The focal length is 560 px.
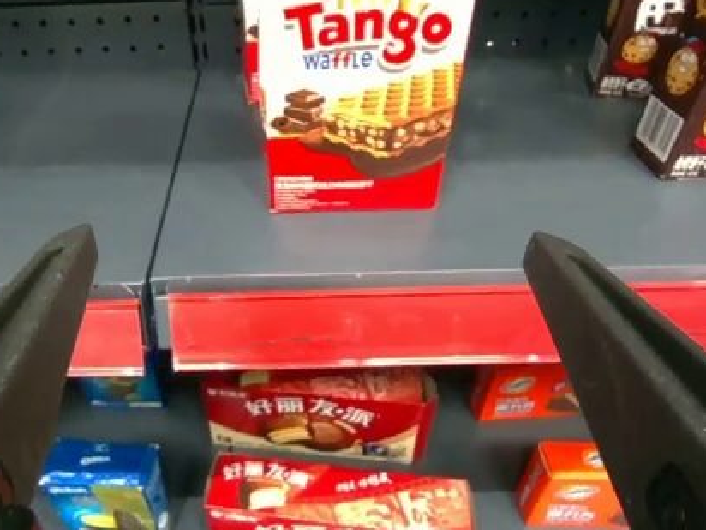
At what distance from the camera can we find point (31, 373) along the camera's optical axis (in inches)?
3.25

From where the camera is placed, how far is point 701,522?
0.08 metres

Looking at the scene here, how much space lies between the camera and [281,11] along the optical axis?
0.827 feet

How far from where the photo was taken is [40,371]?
0.09 metres

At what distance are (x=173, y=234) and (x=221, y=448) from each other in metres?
0.42

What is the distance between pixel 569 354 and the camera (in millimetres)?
111

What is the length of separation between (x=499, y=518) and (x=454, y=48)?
1.685ft

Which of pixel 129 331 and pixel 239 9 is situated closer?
pixel 129 331

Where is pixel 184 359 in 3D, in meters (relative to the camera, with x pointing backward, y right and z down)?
(-0.271, -0.085, 0.047)

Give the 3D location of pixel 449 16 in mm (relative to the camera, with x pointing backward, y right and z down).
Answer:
(-277, 45, -120)

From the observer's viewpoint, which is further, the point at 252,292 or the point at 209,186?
the point at 209,186

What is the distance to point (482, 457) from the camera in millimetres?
667

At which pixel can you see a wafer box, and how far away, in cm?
(360, 74), 28.2 cm

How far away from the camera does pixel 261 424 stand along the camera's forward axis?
626 millimetres

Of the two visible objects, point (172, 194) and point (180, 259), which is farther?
point (172, 194)

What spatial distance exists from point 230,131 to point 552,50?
31.1cm

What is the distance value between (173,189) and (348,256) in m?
0.12

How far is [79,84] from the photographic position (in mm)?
446
